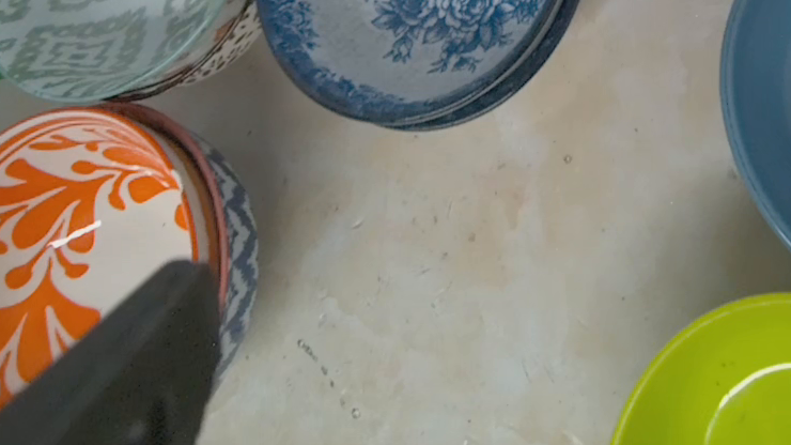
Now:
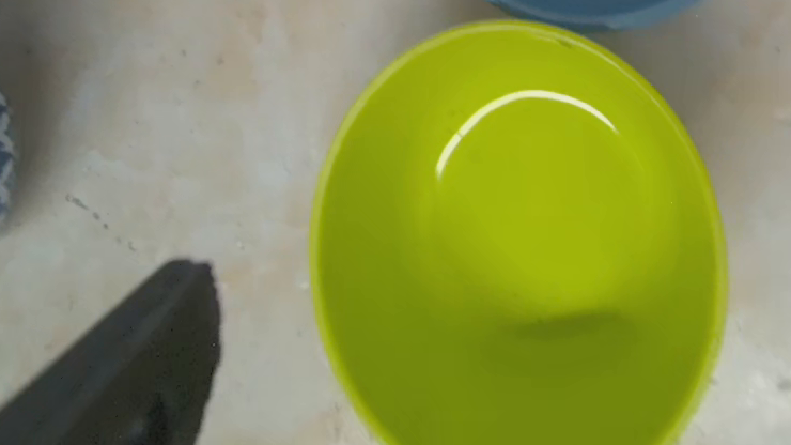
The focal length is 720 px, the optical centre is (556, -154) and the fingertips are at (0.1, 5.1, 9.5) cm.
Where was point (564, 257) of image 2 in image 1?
out of view
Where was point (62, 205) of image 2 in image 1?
[293, 350]
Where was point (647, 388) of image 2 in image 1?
out of view
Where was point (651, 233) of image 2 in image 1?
out of view
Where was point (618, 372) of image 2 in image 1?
out of view
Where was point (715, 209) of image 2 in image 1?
out of view
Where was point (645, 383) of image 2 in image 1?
out of view
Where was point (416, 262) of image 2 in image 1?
out of view
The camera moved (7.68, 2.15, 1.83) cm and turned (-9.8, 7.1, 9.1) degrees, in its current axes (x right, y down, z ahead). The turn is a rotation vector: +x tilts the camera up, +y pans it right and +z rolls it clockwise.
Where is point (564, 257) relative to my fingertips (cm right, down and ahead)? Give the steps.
Same point in image 1: out of view, so can't triangulate
Depth ≈ 22.5 cm
Right of the camera ≈ 0.3 cm
Down from the camera ≈ 11.9 cm
Offset = (right, down, depth) - fingertips = (0.3, 11.9, 22.5) - (0.1, 5.1, 9.5) = (0.2, 6.8, 13.0) cm
Is that point where the fingertips would close? no
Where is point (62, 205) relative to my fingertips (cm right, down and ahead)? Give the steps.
Same point in image 1: (293, 350)
Lens distortion: small
With the camera's turn undone = (293, 350) rotated by (9.8, -7.1, -9.1) degrees = (291, 241)
Shift in x = 291 - 62 = 229 px
Pixels from centre = 291 - 556 = -265 px
Depth = (focal length × move right - pixels from centre × move ahead) / shift = (720 × 7.68 - (-265) × 1.83) / 229 = (5529.6 - (-484.95)) / 229 = 6014.55 / 229 = 26.3 cm
Right of the camera ≈ -18.1 cm
Down from the camera ≈ 12.2 cm
Offset = (right, down, depth) - fingertips = (-18.1, 12.2, 26.3) - (0.1, 5.1, 9.5) = (-18.2, 7.1, 16.8) cm
Is that point where the fingertips would close? no
